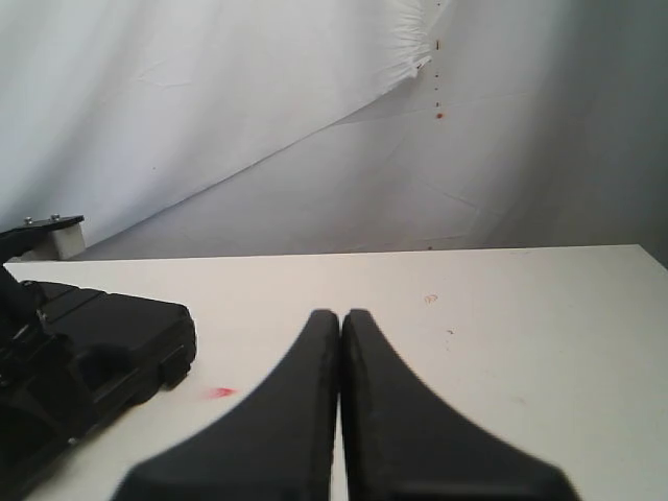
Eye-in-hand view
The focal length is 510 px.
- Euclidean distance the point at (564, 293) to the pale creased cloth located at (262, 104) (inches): 22.0
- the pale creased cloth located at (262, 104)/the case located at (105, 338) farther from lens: pale creased cloth
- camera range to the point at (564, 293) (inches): 22.6
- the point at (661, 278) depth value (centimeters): 59.8
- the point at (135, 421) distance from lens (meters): 0.428
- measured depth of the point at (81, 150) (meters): 0.911
